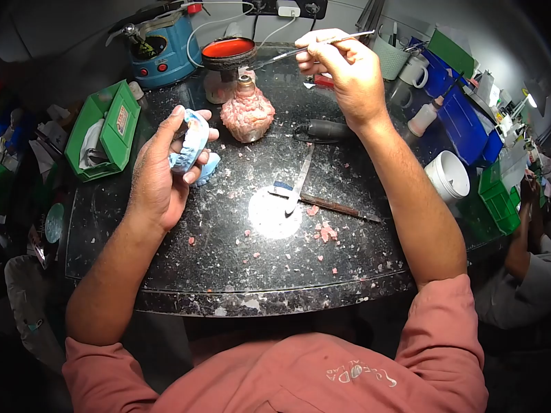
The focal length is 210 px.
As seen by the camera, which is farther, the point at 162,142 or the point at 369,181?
the point at 369,181

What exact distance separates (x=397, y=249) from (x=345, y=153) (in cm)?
17.9

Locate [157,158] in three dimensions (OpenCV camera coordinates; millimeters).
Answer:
(-117, -49, 184)

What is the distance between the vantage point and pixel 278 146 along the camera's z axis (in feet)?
1.080

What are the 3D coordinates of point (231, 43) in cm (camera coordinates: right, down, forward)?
(-6.0, -23.9, 23.8)

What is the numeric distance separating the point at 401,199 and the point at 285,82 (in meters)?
0.325

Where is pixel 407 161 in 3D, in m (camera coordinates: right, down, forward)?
(0.147, -0.050, 0.199)

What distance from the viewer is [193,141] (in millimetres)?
190

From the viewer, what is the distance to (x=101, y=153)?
250 mm

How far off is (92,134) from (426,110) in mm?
636

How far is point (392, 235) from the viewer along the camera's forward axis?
0.295 m

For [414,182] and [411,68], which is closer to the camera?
[414,182]

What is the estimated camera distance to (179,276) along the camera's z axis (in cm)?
25.1

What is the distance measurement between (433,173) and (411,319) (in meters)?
0.246

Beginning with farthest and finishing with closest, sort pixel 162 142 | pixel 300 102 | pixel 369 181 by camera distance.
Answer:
1. pixel 300 102
2. pixel 369 181
3. pixel 162 142

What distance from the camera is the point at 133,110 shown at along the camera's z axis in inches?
12.39

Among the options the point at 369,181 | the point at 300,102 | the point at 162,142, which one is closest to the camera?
the point at 162,142

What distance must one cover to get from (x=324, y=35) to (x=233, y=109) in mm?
160

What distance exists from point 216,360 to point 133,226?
0.246 meters

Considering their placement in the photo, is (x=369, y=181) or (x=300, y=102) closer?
(x=369, y=181)

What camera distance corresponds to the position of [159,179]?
0.610 ft

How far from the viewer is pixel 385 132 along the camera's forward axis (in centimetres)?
19.8

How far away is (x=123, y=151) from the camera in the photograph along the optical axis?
290mm
